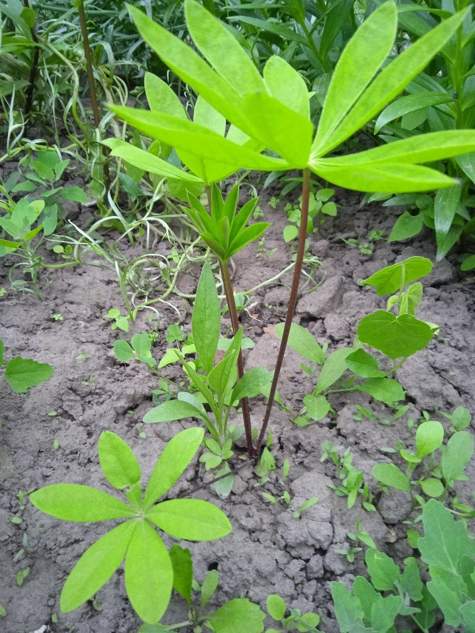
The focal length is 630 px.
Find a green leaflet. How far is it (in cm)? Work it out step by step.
Location: (196, 139)
Opposite edges: (109, 108), (282, 170)
Apparent size = √((282 - 109)² + (170 - 108)²) = 184 px
Real size ≈ 5.7 cm
Distance = focal length · real size / apparent size = 630 · 5.7 / 184 = 19.5 cm
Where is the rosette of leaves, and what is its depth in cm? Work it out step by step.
Location: (134, 524)
Opposite edges: (67, 612), (186, 429)
Apparent size = √((186 - 67)² + (612 - 429)²) = 218 px
Real size ≈ 8.2 cm
Distance = focal length · real size / apparent size = 630 · 8.2 / 218 = 23.7 cm
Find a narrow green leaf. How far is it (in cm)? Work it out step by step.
Location: (393, 78)
Opposite edges: (318, 154), (468, 9)
Apparent size = √((468 - 318)² + (154 - 9)²) = 209 px
Real size ≈ 6.8 cm
Distance = focal length · real size / apparent size = 630 · 6.8 / 209 = 20.5 cm
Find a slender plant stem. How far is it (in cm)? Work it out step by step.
Location: (292, 300)
Opposite edges: (259, 453), (307, 169)
Apparent size = √((307 - 259)² + (453 - 169)²) = 288 px
Real size ≈ 11.5 cm
Distance = focal length · real size / apparent size = 630 · 11.5 / 288 = 25.2 cm
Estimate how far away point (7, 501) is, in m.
0.301
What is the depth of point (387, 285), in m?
0.329
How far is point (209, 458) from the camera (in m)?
0.314
